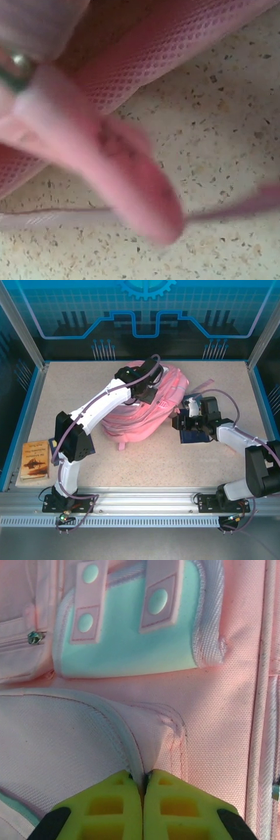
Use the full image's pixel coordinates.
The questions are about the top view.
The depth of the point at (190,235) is 7.2 in.
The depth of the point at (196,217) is 7.0 in.
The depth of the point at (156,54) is 6.0 in.
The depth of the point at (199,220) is 7.0 in.
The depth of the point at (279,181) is 6.5 in.
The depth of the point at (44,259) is 9.2 in.
